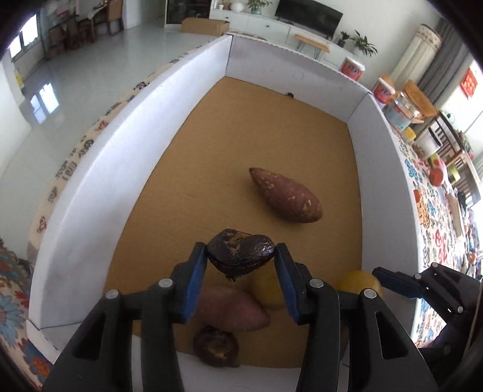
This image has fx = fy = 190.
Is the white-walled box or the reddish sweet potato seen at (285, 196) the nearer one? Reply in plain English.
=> Measured from the camera, the closer of the white-walled box and the reddish sweet potato seen at (285, 196) is the white-walled box.
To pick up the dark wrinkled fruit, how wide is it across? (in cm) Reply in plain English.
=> Edge to edge, the dark wrinkled fruit spans 3.2 cm.
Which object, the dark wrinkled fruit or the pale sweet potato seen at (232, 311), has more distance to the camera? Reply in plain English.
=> In terms of distance to the camera, between the dark wrinkled fruit and the pale sweet potato seen at (232, 311) the larger belongs to the pale sweet potato.
